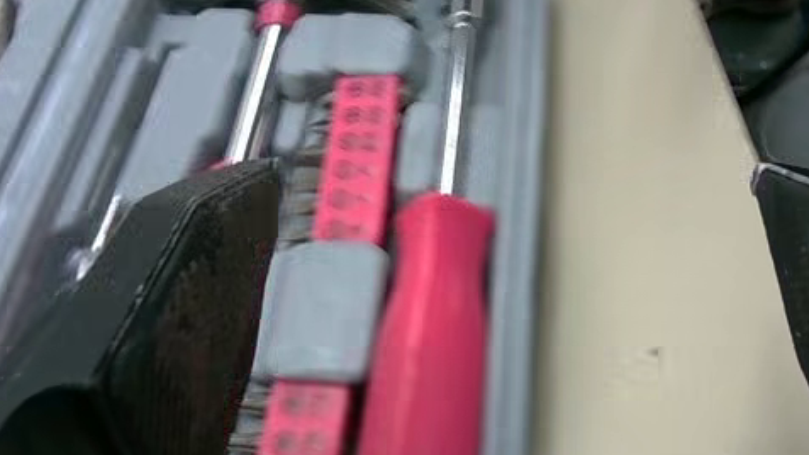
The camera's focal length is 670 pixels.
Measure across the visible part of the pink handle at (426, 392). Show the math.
True span ≈ 2.3 cm
Endpoints: (369, 388), (482, 396)
Span in pixels = √((482 − 369)² + (396 − 388)²) = 113 px
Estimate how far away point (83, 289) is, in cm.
6.2
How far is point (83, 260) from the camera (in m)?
0.16
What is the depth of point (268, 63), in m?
0.18
